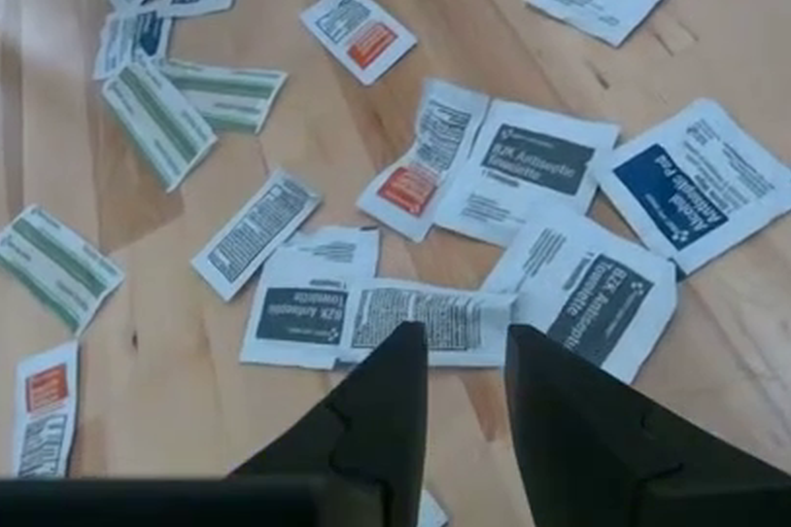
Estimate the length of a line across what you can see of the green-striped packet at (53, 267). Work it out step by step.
True size: about 3.4 cm
Opposite edges: (31, 293), (80, 237)
Size in the image = sqrt((80 - 31)^2 + (293 - 237)^2) = 74 px
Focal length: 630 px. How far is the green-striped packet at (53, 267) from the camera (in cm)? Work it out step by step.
Depth = focal length * true size / size in the image = 630 * 3.4 / 74 = 28.9 cm
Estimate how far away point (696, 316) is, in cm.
19.1
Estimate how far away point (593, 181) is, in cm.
22.0
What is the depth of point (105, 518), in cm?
3.5
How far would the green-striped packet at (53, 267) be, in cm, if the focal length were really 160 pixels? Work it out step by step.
Depth = focal length * true size / size in the image = 160 * 3.4 / 74 = 7.4 cm
